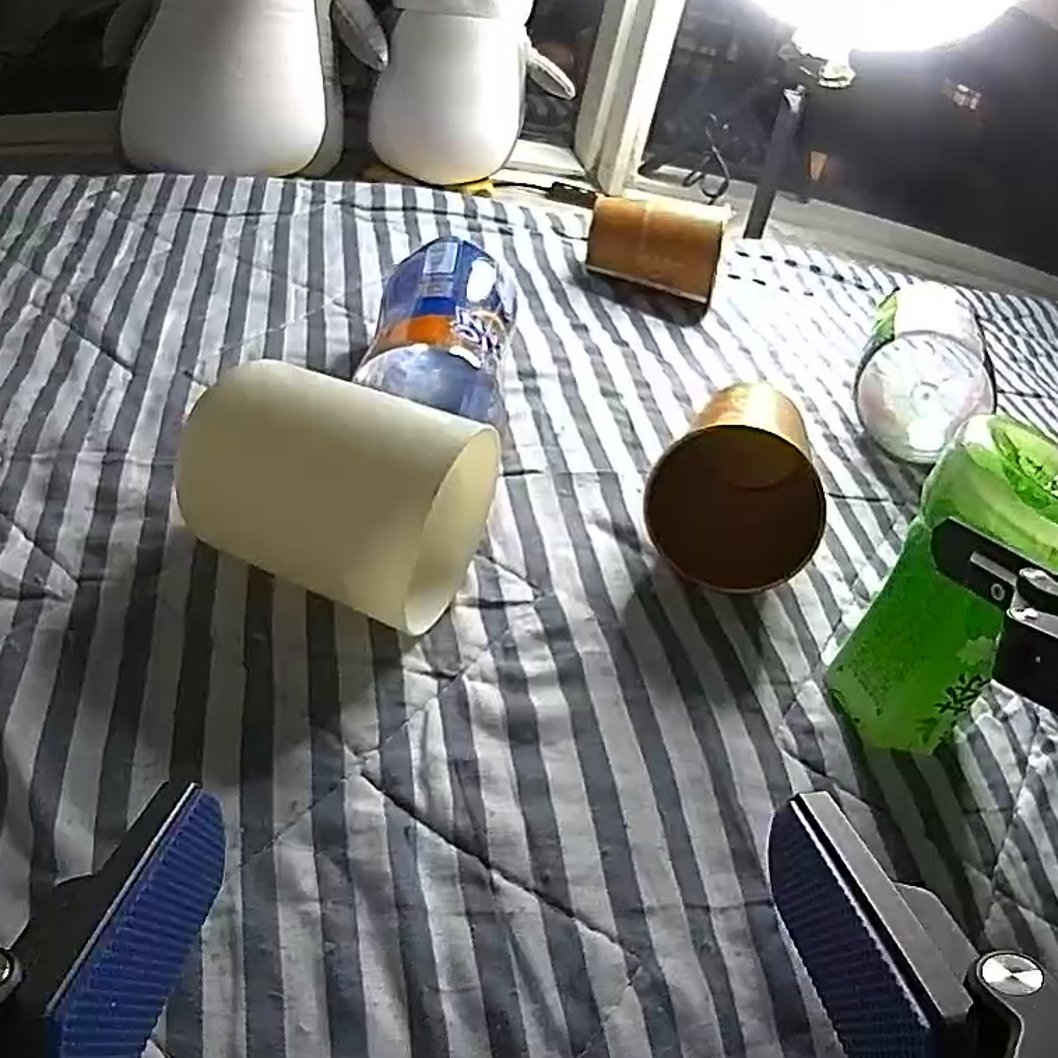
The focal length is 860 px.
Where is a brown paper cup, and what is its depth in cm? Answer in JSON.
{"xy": [730, 505], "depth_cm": 33.9}
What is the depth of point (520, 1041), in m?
0.202
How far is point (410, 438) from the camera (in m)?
0.264
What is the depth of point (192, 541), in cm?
31.0
